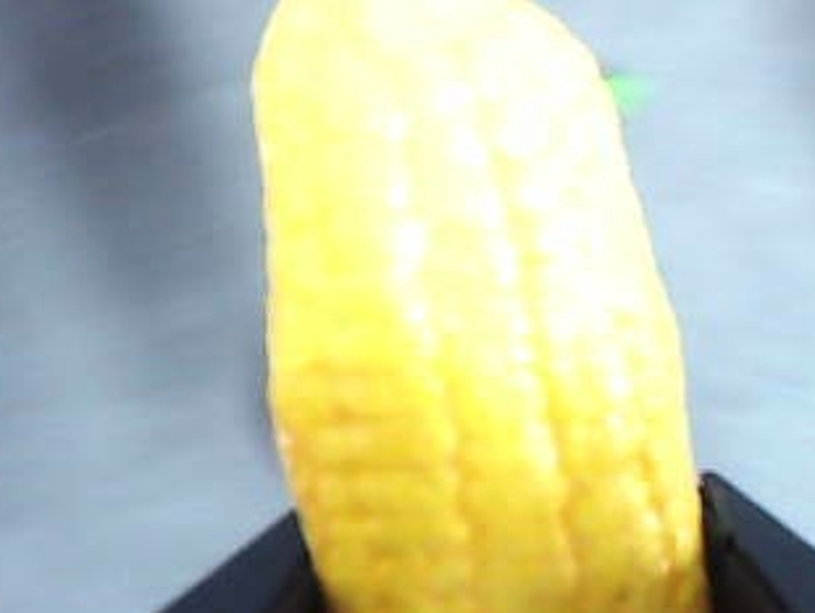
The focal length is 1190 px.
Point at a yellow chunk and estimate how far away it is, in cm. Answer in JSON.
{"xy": [474, 356], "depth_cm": 11.8}
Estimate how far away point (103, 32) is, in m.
0.348
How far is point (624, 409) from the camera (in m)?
0.123
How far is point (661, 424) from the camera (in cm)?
12.6
